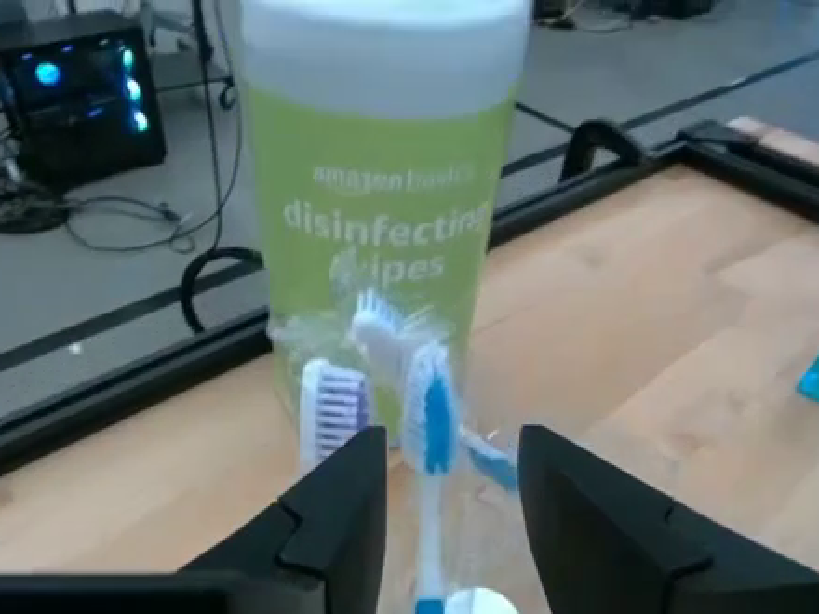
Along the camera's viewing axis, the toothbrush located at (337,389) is 14.6cm out.
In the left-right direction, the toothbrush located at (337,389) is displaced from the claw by 2.4cm left.
